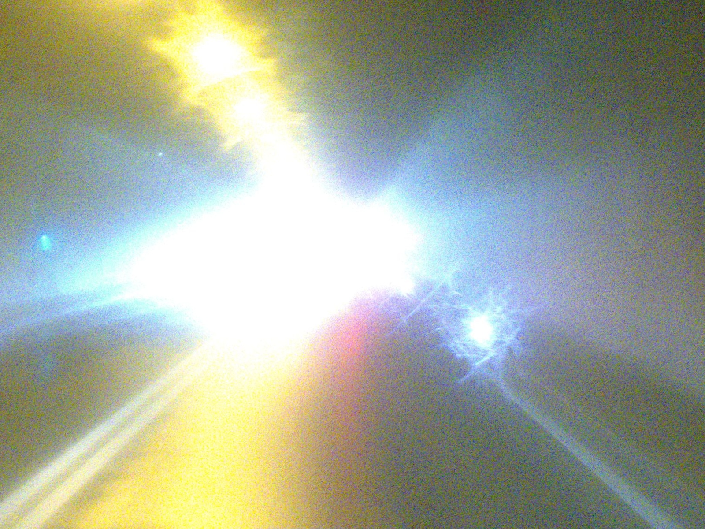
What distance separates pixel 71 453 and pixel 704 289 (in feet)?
22.6

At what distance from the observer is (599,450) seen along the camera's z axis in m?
11.0

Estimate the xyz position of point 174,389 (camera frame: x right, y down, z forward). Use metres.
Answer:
(-1.83, 1.28, 15.57)

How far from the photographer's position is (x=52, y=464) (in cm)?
1020

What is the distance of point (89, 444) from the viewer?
10.9 metres

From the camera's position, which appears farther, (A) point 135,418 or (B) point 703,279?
(B) point 703,279

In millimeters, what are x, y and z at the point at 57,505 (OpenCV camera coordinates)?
(-1715, 1390, 8773)

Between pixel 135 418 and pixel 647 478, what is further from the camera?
pixel 135 418

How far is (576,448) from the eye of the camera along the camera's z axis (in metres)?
10.9

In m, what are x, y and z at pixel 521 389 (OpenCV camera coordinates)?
(1.71, 1.26, 15.30)

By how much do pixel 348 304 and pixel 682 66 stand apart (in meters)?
23.3

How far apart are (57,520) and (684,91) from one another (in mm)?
8526

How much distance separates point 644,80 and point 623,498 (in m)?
8.81

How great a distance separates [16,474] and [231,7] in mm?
14242

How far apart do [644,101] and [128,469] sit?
8.86 meters

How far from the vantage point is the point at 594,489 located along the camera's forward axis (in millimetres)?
9489

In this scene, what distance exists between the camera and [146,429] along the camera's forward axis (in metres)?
12.6

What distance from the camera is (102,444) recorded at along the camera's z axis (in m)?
11.3

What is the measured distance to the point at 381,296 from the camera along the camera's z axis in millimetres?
37392

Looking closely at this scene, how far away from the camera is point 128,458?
1070cm

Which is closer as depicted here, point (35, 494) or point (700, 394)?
point (35, 494)

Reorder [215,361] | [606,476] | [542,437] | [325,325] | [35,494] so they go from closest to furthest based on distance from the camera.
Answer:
[35,494] → [606,476] → [542,437] → [215,361] → [325,325]

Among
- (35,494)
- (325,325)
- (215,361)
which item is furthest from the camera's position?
(325,325)
